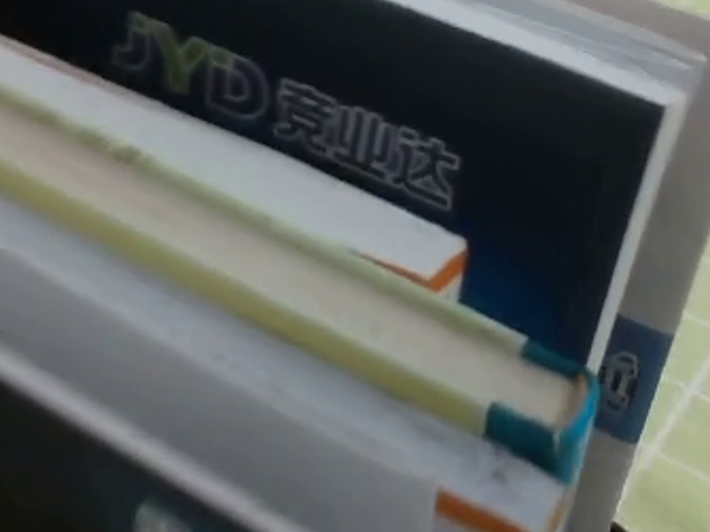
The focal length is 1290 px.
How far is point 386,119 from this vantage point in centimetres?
32.7

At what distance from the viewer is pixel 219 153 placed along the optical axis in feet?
1.024

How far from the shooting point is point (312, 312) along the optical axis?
26.8cm

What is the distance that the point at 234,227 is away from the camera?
28.9 centimetres

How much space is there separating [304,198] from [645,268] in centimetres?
10.7

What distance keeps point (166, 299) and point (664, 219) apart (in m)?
0.141

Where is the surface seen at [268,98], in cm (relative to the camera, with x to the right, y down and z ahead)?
(-2.4, -4.5, 34.8)

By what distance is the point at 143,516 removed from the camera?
219 mm

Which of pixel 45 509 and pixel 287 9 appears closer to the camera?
pixel 45 509

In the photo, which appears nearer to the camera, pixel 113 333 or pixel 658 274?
pixel 113 333

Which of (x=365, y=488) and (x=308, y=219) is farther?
(x=308, y=219)

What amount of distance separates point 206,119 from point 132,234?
0.086m

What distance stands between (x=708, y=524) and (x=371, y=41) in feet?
1.135

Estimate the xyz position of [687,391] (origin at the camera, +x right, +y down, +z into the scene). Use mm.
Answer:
(165, 62, 642)

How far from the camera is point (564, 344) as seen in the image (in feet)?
1.071

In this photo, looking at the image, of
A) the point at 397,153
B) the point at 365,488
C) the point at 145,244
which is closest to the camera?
the point at 365,488

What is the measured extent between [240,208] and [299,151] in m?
0.060

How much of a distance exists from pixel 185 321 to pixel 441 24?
0.095 m

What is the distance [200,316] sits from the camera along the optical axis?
0.276 metres

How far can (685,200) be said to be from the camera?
340mm

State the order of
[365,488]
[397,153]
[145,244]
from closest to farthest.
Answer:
1. [365,488]
2. [145,244]
3. [397,153]

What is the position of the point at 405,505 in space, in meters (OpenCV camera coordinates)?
(0.008, 0.040, 0.215)

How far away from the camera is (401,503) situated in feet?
0.706
